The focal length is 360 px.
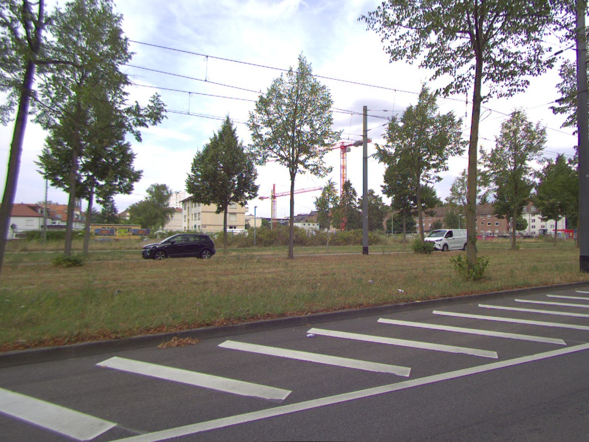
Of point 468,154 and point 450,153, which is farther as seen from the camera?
point 450,153

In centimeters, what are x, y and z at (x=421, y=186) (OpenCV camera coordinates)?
(1372, -357, 3858)

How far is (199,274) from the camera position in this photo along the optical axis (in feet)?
34.1

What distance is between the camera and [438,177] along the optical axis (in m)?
25.4

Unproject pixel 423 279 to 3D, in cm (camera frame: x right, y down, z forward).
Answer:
(353, 151, 972)

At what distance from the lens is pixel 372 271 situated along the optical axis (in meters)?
11.5

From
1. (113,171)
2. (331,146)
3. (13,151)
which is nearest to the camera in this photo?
(13,151)

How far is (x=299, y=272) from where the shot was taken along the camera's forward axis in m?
11.1

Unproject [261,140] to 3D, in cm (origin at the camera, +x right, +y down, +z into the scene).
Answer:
(-163, -380, 1800)

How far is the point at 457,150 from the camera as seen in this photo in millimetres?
23496

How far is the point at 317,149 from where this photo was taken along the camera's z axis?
19.1 metres

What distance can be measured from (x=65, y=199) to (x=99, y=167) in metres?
12.3

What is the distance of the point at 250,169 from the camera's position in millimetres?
31625

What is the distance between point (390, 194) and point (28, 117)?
33.6 m

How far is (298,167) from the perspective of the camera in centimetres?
1953

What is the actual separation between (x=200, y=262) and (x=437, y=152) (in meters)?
15.6

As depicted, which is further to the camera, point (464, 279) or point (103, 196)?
point (103, 196)

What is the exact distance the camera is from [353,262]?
14.2 meters

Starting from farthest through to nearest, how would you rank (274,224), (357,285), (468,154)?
(274,224) → (468,154) → (357,285)

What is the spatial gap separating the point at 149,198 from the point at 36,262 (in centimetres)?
6218

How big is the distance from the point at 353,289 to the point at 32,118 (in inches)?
633

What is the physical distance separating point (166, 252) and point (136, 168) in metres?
9.01

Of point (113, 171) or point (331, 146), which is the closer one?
point (331, 146)
